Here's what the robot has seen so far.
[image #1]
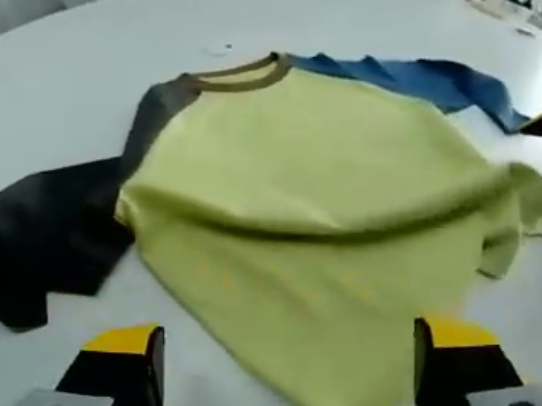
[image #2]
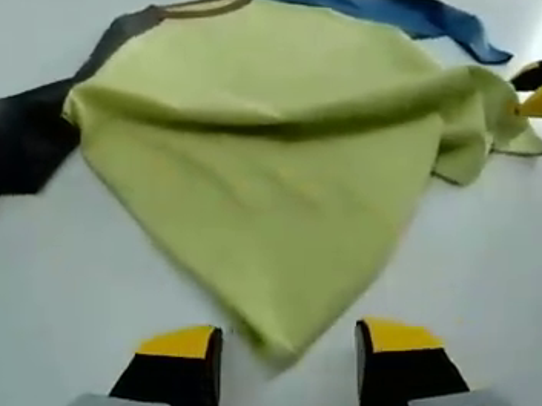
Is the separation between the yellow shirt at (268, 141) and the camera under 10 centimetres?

no

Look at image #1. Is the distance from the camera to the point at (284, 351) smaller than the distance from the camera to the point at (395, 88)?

yes

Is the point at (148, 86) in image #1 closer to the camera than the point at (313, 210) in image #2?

no

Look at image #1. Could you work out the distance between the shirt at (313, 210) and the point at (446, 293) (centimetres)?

11

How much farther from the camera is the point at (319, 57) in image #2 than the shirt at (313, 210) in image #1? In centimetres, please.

4

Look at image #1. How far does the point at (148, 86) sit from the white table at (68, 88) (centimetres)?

12

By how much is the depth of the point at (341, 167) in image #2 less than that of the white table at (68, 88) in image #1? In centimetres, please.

15

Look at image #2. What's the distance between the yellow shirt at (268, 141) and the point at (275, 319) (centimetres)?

11

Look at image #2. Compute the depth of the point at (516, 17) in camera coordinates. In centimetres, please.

52

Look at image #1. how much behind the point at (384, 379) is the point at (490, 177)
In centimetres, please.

5

